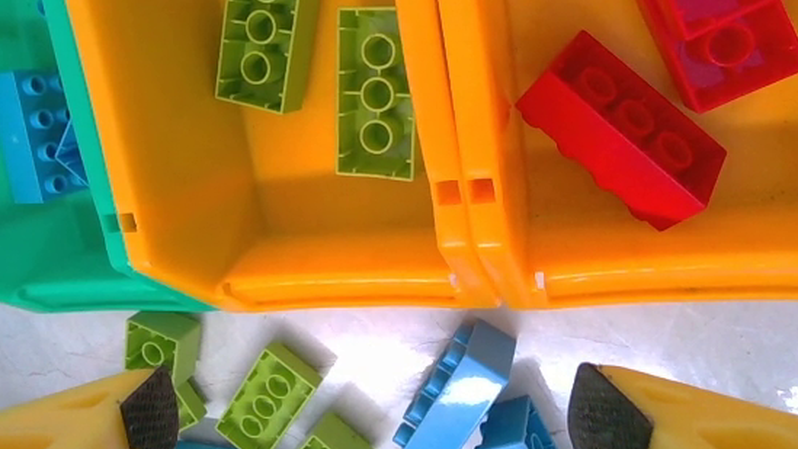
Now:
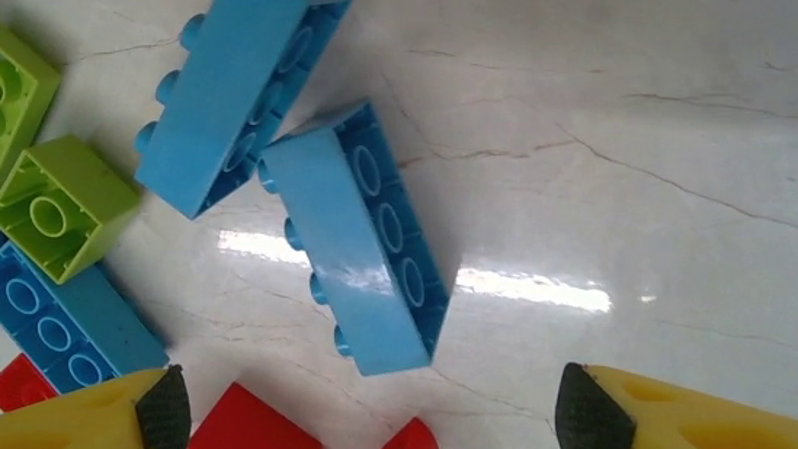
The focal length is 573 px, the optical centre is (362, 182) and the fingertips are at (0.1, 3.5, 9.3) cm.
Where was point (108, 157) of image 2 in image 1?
[353, 424]
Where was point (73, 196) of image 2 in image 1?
out of view
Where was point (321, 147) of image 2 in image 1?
out of view
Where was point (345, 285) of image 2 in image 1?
out of view
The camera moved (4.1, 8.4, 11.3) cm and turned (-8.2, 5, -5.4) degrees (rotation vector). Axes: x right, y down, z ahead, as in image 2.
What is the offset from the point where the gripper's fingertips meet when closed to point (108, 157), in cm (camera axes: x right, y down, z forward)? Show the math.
Match in image 1: (353, 424)
Lens distortion: small
With the camera's turn undone = (353, 424) rotated by (8.2, -5, 5.4) degrees = (286, 329)
Shift in x = 286 - 108 = 178 px
Pixels from centre = 286 - 362 = -76 px
Depth = (focal length × move right - pixels from centre × move ahead) / shift = (573 × 4.1 - (-76) × 11.3) / 178 = (2349.3 - (-858.8)) / 178 = 3208.1 / 178 = 18.0 cm
Right of the camera = (x - centre x) × depth / focal length = (108 - 362) × 18.0 / 573 = -8.0 cm
Down from the camera = (y - centre y) × depth / focal length = (157 - 182) × 18.0 / 573 = -0.8 cm
From the fingertips = (right, down, depth) - fingertips = (-8.0, -0.8, 18.0) - (0.1, 3.5, 9.3) = (-8.1, -4.3, 8.7) cm
Between the fingers? no
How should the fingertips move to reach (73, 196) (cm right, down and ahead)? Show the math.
Match in image 1: out of view, so can't triangulate
Estimated depth ≈ 16.3 cm
Right of the camera = (x - centre x) × depth / focal length = (73 - 362) × 16.3 / 573 = -8.2 cm
Down from the camera = (y - centre y) × depth / focal length = (196 - 182) × 16.3 / 573 = 0.4 cm
From the fingertips = (right, down, depth) - fingertips = (-8.2, 0.4, 16.3) - (0.1, 3.5, 9.3) = (-8.3, -3.1, 7.0) cm
Between the fingers? no
